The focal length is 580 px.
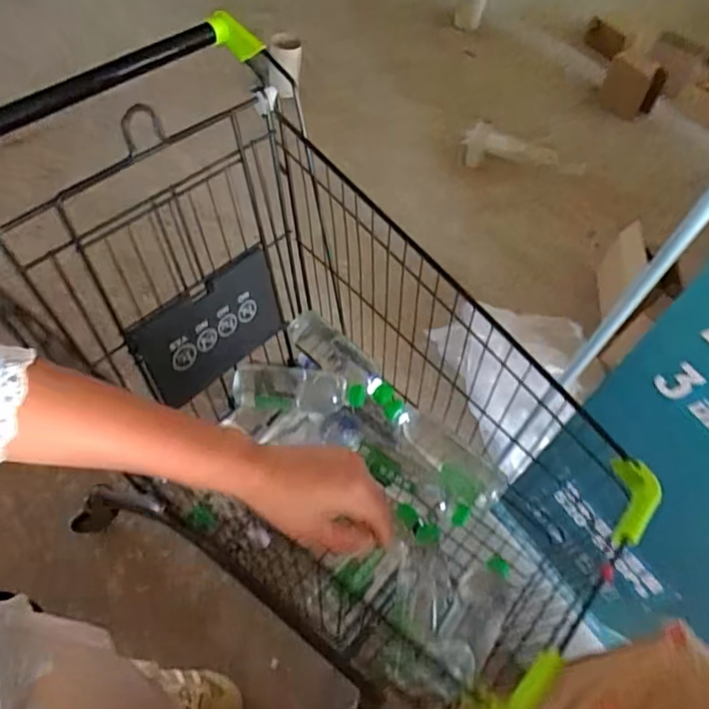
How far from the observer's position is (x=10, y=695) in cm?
41.5

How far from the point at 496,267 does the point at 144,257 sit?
4.333 feet

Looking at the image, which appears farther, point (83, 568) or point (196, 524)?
point (83, 568)

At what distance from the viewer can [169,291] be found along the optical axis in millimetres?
719

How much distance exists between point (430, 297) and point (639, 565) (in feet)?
1.933

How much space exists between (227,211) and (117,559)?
0.818 m

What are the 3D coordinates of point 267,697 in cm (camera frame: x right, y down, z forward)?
(-16.3, 63.8, 106.6)

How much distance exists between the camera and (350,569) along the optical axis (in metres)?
0.735

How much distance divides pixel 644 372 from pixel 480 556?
0.355 meters

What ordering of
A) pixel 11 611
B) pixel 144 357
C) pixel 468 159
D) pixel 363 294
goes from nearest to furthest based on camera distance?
pixel 11 611 < pixel 144 357 < pixel 363 294 < pixel 468 159

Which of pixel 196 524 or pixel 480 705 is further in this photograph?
pixel 196 524

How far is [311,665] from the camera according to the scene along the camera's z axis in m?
1.073

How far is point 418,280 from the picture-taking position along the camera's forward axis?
0.723 m

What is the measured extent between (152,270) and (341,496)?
41.8cm

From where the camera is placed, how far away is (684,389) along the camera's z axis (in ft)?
2.438

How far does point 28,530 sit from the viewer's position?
119.2 cm

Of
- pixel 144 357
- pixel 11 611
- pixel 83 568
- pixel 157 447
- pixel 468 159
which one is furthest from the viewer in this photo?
pixel 468 159

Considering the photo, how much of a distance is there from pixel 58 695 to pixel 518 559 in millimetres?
590

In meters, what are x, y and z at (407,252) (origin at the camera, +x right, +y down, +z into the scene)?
(0.066, -0.128, 0.722)

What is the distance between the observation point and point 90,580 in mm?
1157

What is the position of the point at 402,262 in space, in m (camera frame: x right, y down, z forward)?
(0.061, -0.117, 0.733)

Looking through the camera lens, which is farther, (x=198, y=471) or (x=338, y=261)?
(x=338, y=261)

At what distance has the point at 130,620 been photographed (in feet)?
3.649
